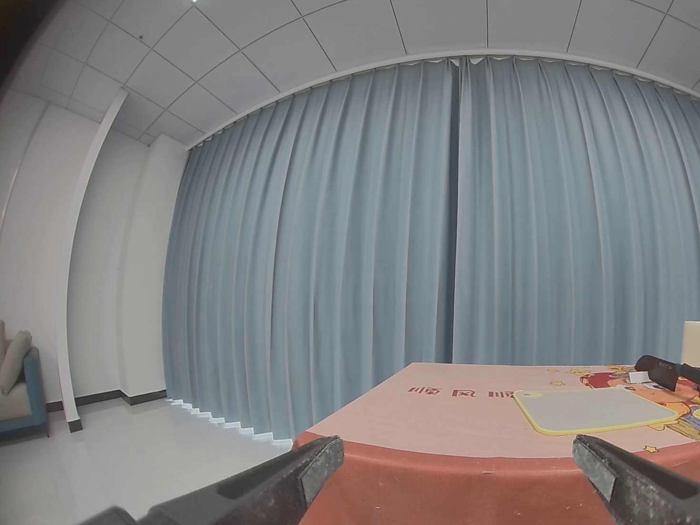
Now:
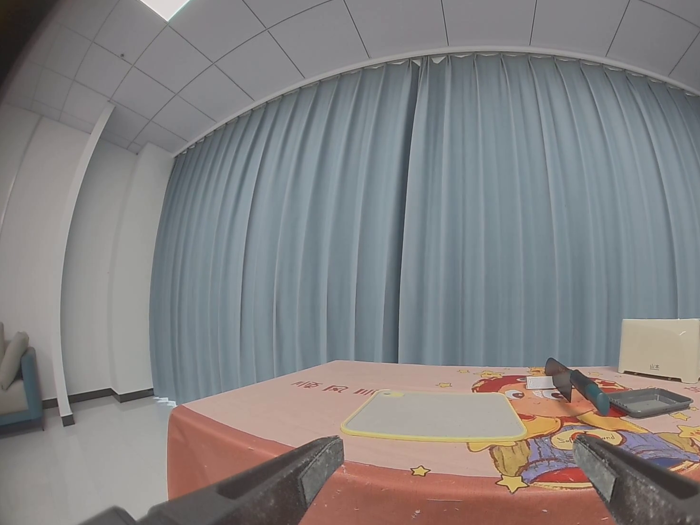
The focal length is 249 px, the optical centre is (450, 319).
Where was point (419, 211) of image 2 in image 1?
[471, 212]
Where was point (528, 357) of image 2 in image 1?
[576, 357]
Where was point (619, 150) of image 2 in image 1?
[652, 160]
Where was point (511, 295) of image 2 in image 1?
[562, 297]
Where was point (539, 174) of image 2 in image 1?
[583, 181]
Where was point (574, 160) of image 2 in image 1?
[614, 169]
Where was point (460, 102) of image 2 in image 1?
[503, 105]
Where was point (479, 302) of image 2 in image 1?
[533, 303]
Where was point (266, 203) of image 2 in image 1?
[299, 198]
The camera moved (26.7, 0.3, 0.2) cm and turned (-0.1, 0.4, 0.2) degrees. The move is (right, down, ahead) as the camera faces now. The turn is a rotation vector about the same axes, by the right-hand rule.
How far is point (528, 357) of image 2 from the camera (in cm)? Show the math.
Match in image 1: (576, 357)
Lens distortion: too large to triangulate
Estimated depth: about 122.5 cm
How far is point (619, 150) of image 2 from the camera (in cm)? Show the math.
Match in image 1: (652, 160)
Lens distortion: too large to triangulate
Estimated depth: about 116.1 cm
